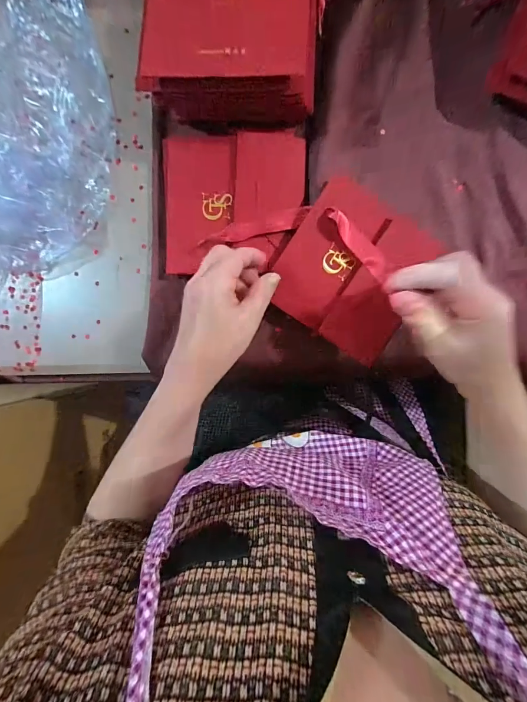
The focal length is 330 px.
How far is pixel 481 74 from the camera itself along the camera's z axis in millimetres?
326

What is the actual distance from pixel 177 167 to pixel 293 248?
0.149m

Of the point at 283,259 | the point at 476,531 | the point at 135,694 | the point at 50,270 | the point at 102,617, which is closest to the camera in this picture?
the point at 135,694

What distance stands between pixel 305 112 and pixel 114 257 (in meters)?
0.253

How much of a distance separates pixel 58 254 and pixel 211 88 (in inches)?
9.13

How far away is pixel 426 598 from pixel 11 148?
521 millimetres

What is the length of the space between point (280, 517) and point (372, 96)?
0.403 metres

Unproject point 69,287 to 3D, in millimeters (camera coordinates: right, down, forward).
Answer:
(-215, -71, 369)

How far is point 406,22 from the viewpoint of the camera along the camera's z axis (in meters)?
0.338

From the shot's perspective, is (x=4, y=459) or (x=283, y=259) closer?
(x=283, y=259)

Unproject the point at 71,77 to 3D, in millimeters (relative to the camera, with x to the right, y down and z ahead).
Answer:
(-208, -296, 359)

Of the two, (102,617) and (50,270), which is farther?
(50,270)

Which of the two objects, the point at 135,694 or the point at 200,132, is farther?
the point at 200,132

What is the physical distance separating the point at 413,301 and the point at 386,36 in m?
0.293

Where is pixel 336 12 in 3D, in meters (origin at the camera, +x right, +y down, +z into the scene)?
(0.074, -0.345, 0.338)

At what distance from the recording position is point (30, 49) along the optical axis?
368mm

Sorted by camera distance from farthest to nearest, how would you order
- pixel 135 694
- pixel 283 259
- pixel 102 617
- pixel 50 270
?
pixel 50 270 > pixel 283 259 > pixel 102 617 > pixel 135 694

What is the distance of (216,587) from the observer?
189 millimetres

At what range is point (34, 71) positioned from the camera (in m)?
0.367

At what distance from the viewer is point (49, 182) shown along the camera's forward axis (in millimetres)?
353

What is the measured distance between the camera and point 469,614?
166 millimetres

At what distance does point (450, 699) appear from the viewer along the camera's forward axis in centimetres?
14.1

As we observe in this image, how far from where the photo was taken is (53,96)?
365mm
